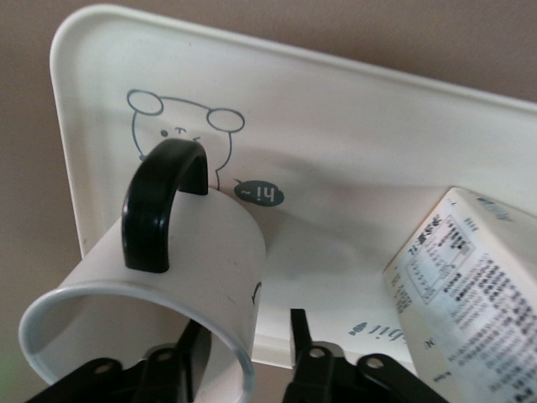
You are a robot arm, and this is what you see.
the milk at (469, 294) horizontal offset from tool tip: right 9.6 centimeters
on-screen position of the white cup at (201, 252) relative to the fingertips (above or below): above
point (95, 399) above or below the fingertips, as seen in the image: below
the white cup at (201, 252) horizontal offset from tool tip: left 1.8 centimeters
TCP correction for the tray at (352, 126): right 5.0 centimeters / up 10.1 centimeters
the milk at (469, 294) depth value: 13.9 centimeters
